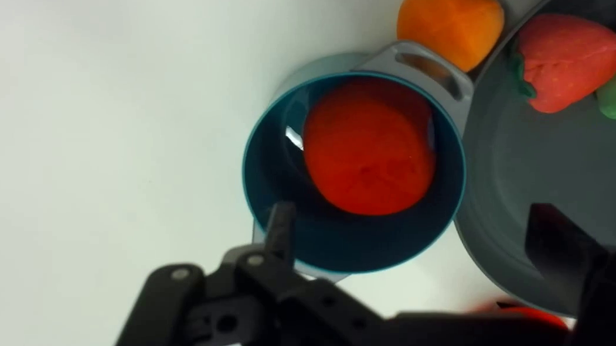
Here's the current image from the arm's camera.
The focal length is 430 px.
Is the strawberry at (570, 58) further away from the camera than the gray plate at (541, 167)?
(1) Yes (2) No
2
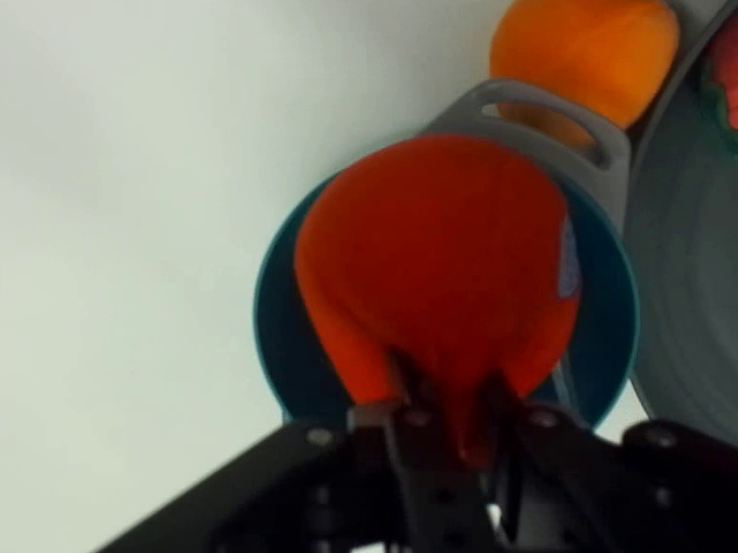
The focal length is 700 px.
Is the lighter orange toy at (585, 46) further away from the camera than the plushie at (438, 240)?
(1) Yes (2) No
1
